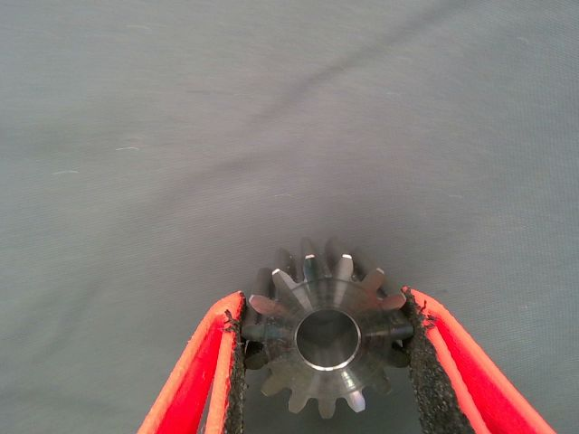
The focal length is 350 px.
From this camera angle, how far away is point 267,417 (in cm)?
12.7

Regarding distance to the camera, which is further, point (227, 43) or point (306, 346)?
point (227, 43)

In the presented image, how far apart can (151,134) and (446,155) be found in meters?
0.105

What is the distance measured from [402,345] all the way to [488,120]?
0.274 ft

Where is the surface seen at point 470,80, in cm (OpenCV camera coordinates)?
(6.1, -4.9, 11.8)

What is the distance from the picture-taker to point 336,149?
12.1 centimetres

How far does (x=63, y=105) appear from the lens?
127mm

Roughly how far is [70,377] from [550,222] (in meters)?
0.187

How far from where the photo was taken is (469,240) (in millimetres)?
122

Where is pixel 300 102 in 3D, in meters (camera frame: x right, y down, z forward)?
(0.003, -0.042, 0.119)

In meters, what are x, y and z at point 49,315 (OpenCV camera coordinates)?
(-0.094, 0.036, 0.134)

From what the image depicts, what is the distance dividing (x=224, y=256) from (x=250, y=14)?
8.4 cm

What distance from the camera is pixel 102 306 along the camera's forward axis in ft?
0.424

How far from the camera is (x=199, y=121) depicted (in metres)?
0.121

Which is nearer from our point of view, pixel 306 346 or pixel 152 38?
pixel 306 346

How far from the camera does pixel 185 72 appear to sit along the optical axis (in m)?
0.121

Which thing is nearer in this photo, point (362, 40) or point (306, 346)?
point (306, 346)

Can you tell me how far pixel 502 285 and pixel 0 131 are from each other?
0.193m

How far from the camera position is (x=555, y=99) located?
11.8 centimetres

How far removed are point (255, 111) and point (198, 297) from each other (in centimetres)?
6.8

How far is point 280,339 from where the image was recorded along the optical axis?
8.2cm
